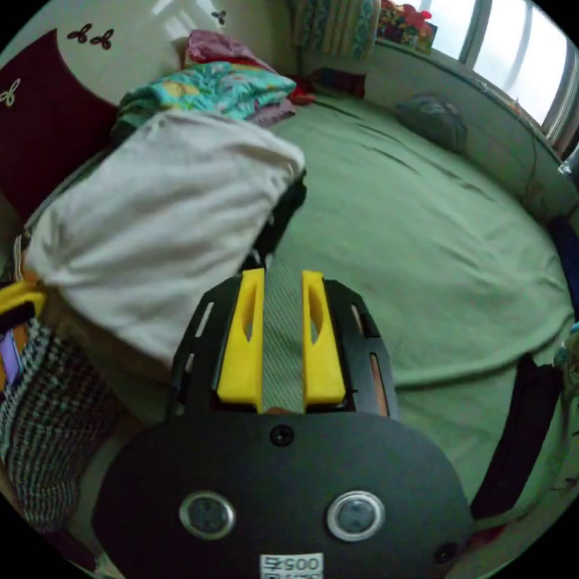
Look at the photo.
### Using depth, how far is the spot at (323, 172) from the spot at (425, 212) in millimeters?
Looks like 308 mm.

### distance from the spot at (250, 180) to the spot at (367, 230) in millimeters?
Somewhere around 279 mm.

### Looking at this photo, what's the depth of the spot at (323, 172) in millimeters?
The depth is 506 mm.

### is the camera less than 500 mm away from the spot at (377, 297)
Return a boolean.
True

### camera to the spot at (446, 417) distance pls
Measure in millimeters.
264 mm from the camera.

